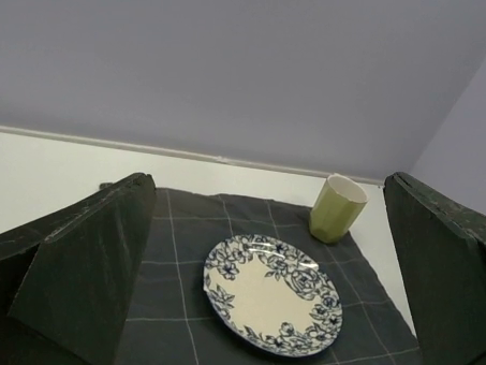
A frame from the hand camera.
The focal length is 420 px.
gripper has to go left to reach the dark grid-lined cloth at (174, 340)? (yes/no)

Yes

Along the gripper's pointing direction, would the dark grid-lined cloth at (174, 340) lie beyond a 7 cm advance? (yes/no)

No

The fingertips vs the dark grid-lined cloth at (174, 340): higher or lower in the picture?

Higher

